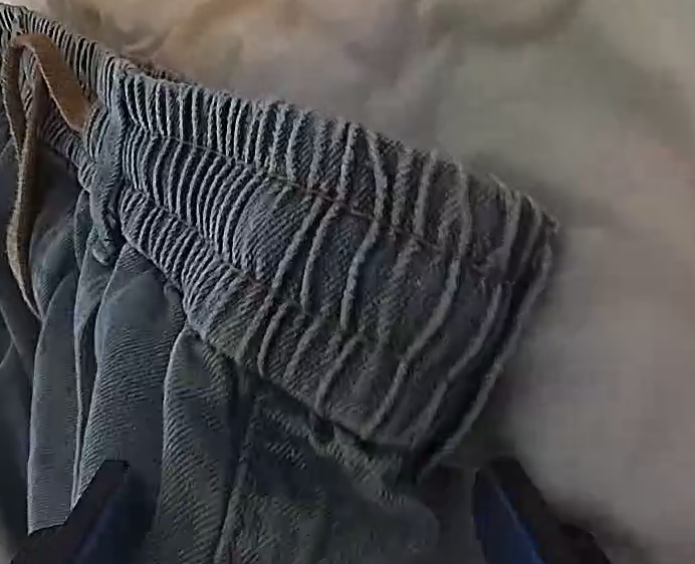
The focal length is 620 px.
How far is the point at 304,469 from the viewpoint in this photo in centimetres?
9.9

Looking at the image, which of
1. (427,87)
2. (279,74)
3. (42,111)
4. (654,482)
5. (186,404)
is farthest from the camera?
(42,111)

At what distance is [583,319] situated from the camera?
9.4 cm

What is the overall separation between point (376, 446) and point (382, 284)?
0.087ft

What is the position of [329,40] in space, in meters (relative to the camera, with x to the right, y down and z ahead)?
(-0.004, -0.061, 0.148)

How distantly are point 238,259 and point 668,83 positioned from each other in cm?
7.7

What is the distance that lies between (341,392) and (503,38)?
0.237 ft

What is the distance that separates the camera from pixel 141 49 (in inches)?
8.48

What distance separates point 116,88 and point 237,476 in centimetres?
10.7

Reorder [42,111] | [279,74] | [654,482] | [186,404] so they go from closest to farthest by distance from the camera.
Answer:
[654,482] → [186,404] → [279,74] → [42,111]

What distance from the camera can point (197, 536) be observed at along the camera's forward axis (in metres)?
0.096

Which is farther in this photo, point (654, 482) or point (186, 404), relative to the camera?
point (186, 404)

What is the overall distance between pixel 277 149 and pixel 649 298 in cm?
6.6

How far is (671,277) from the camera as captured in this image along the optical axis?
8.3cm

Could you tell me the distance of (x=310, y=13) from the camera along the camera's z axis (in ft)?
0.499

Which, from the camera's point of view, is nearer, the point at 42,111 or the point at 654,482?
the point at 654,482

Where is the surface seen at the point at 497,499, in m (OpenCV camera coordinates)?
(0.025, 0.035, 0.095)

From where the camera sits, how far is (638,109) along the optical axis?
0.088 metres

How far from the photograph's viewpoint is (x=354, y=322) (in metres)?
0.098

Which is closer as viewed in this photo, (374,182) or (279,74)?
(374,182)

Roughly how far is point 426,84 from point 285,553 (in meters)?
0.096

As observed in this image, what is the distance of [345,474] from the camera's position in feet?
0.324

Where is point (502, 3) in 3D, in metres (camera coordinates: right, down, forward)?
(0.031, -0.054, 0.108)
